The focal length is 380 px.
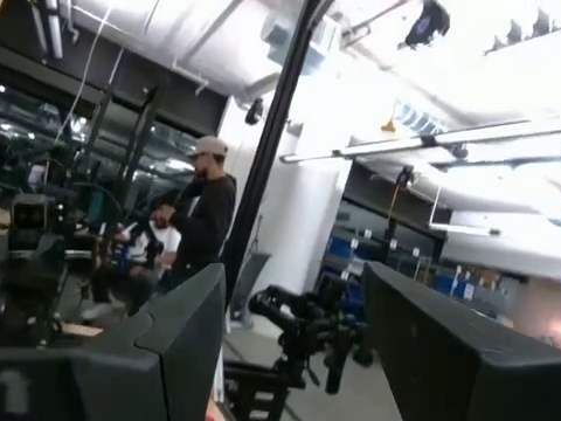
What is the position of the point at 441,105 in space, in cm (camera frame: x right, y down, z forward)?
(154.4, -100.8, 371.0)

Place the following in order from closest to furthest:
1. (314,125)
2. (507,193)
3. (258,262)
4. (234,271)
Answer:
1. (234,271)
2. (258,262)
3. (314,125)
4. (507,193)

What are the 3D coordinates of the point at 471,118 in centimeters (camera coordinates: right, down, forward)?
(185.1, -89.1, 374.7)

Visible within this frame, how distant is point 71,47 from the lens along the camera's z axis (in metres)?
4.155

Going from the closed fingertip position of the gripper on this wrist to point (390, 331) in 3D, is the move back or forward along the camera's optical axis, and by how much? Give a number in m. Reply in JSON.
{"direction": "back", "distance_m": 0.022}

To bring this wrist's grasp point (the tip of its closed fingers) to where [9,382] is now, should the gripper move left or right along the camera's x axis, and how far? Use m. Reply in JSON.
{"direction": "left", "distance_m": 0.030}

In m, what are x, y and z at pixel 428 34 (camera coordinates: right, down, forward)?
(1.036, -1.236, 2.700)

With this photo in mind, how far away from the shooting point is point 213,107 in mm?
4837

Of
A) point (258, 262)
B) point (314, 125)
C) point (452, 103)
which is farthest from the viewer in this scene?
point (314, 125)

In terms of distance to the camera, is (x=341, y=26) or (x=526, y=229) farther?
(x=526, y=229)

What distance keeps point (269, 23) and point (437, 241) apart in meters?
3.877

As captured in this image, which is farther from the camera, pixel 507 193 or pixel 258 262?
pixel 507 193

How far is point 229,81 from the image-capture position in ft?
14.977

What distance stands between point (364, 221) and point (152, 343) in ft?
17.134

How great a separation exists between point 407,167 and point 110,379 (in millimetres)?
5377

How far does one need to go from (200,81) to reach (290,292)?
14.086 ft

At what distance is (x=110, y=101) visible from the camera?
14.030ft

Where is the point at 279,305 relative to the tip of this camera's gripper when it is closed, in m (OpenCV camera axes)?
(-0.008, 0.239, 0.920)

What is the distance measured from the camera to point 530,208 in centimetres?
499.4

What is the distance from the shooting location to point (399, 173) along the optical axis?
5233 mm

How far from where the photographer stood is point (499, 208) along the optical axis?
17.260ft

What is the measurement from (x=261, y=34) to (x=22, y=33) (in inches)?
104.48

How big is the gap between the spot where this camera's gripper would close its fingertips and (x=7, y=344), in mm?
707

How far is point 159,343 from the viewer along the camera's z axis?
0.200 ft

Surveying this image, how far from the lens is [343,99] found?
13.239 feet

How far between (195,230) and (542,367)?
1.972 metres

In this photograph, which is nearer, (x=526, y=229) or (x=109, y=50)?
(x=109, y=50)
